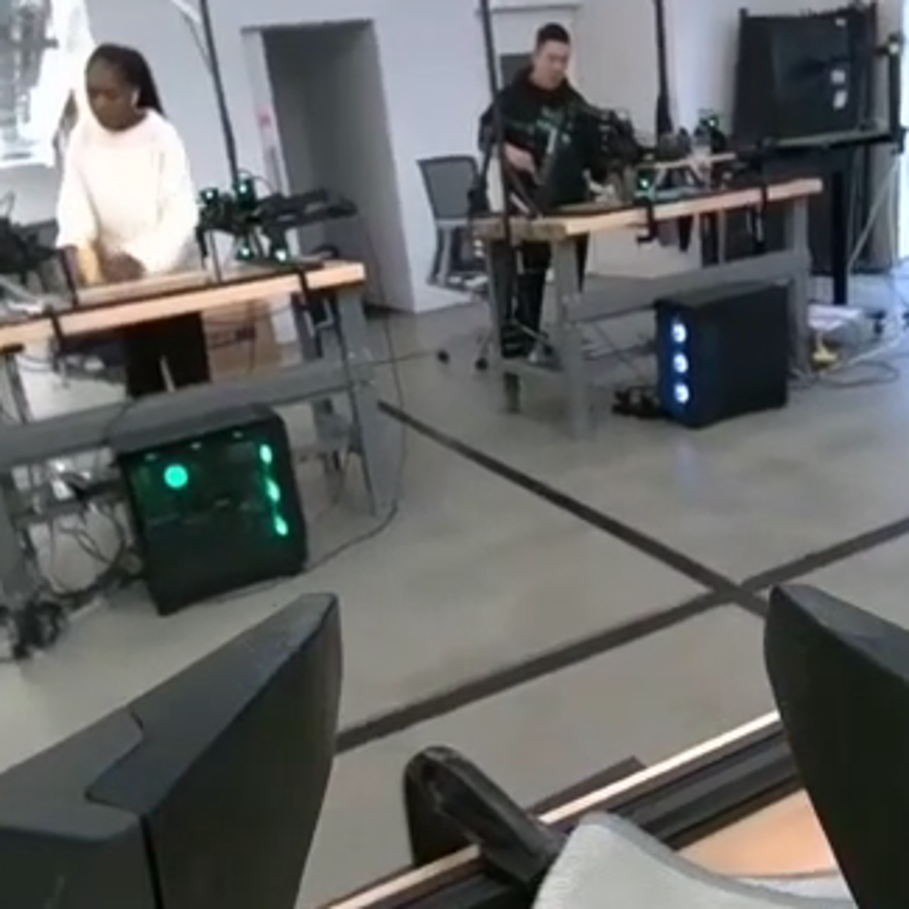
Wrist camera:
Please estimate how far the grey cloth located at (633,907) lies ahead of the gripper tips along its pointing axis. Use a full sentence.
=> Looking down the gripper's axis, the fingertips are behind the grey cloth located at (633,907) by 4.9 in.
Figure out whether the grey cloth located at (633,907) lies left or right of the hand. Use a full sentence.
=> Relative to the end effector, the grey cloth located at (633,907) falls on the right.
